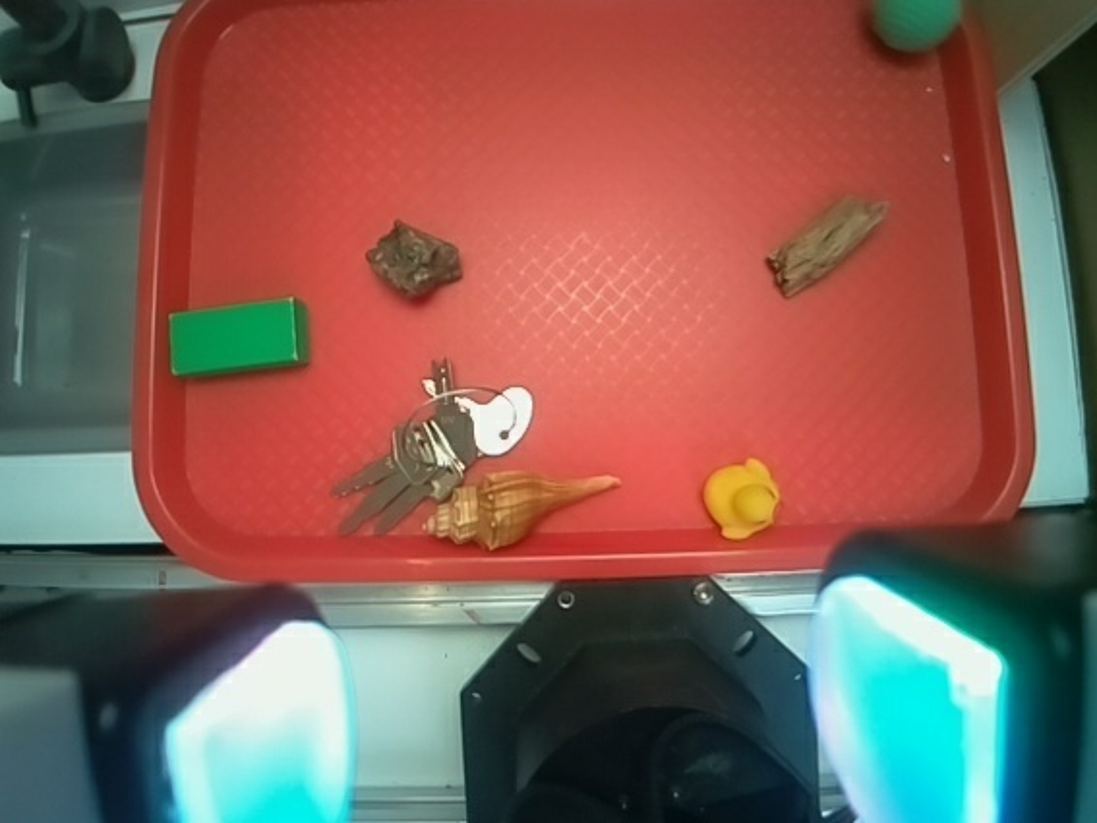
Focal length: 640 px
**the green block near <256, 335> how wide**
About 1.2 in

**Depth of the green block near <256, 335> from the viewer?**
About 11.1 in

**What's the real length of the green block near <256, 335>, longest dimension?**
About 2.5 in

